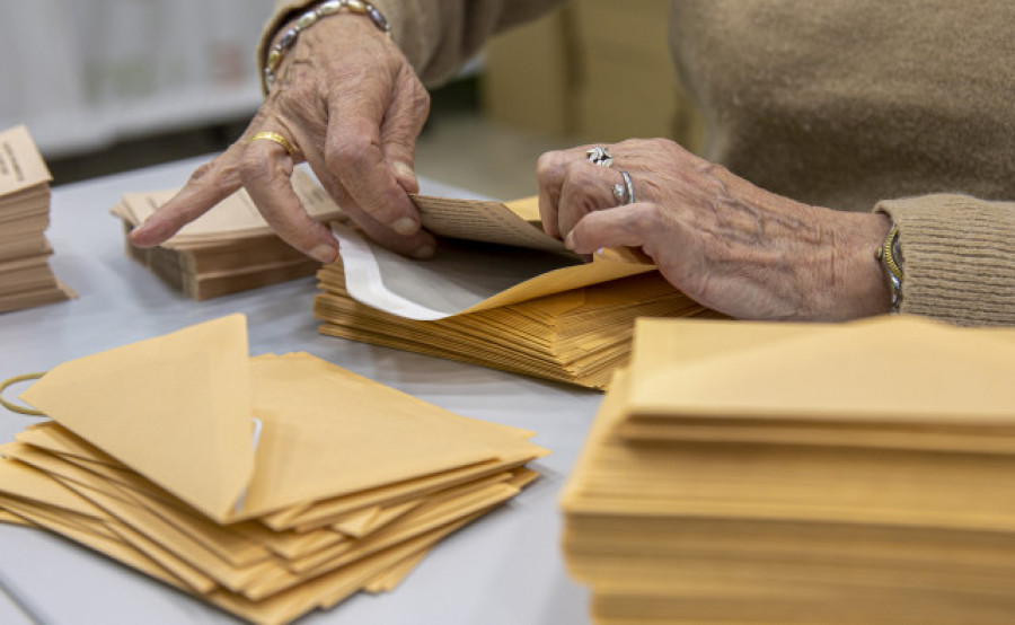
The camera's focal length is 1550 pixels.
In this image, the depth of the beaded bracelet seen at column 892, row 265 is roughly 66.5 centimetres.
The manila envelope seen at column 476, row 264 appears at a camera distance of 75.1 centimetres.
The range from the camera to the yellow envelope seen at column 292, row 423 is 58.4 centimetres.
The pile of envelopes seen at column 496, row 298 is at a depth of 66.9 centimetres.
